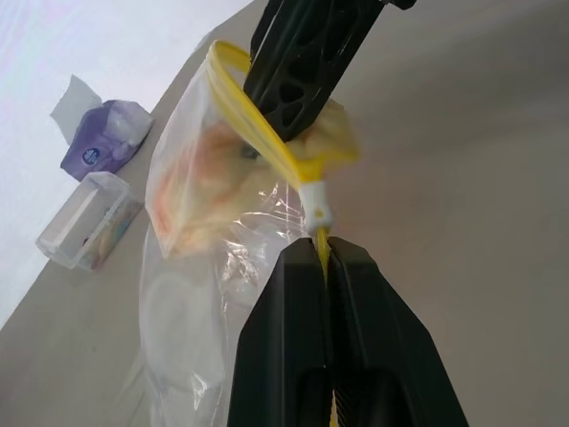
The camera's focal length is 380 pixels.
Work out how far the point at <223, 102> is from the camera's viewpoint.
Approx. 13.1 centimeters
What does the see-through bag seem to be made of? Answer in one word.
Plastic
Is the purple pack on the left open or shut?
It is open, with a white sheet sticking out of it.
Camera distance of the point at <239, 123>?
Approx. 12.7 centimeters
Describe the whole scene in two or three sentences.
Black gripper jaws hold the end of a yellow zipper on a clear plastic bag, while another black gripper reaches in from the top. The bag has something pale and orange-tinted inside or behind it. On the grey surface to the left are a clear plastic container and a purple soft pack with a white sheet sticking out.
Which is closer to where the photo was taken from, the point at <246, 359> or the point at <101, 412>?
The point at <246, 359>
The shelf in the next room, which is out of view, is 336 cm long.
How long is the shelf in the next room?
The shelf in the next room is 336 cm long.
quick q: the point @ <264, 131> under 30 centimeters from the cam? Yes or no?
Yes
